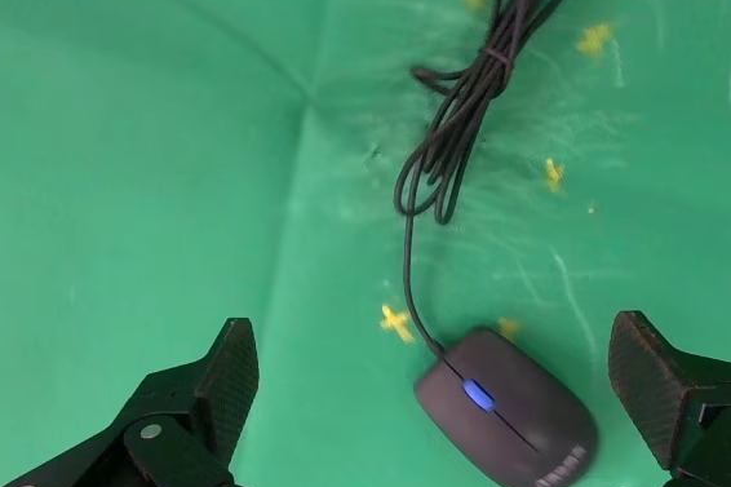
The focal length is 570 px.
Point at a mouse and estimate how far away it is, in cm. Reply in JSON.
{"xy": [508, 410], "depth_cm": 28.2}
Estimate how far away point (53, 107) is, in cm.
21.9
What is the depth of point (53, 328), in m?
0.251
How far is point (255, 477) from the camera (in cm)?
29.5
